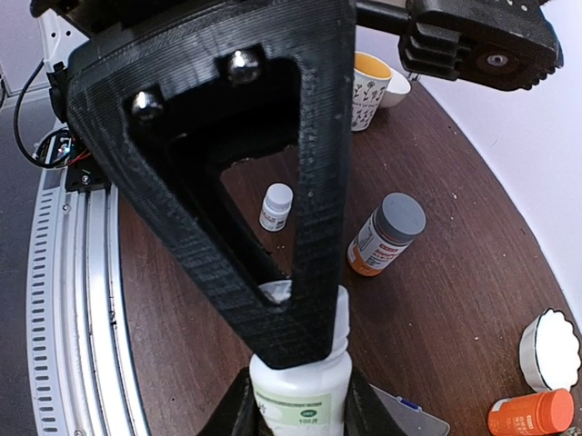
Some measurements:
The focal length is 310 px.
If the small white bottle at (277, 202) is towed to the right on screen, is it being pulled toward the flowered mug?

yes

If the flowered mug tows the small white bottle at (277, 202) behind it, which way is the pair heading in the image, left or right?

right

